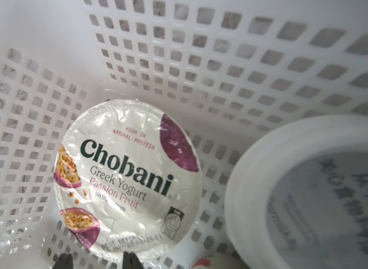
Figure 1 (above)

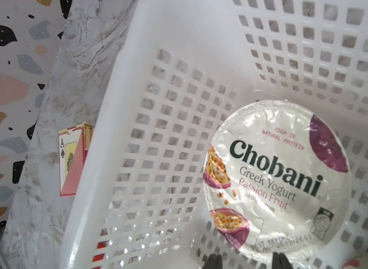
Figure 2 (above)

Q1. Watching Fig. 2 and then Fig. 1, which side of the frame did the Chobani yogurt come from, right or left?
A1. right

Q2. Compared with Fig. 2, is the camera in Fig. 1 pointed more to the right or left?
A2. right

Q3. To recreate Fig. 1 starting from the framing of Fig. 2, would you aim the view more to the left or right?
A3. right

